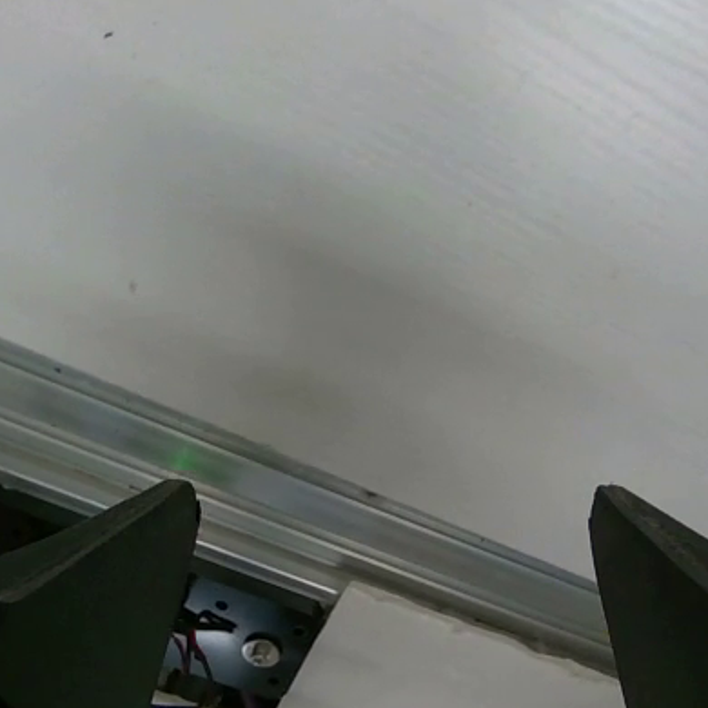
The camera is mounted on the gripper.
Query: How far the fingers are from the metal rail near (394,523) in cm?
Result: ~18.4 centimeters
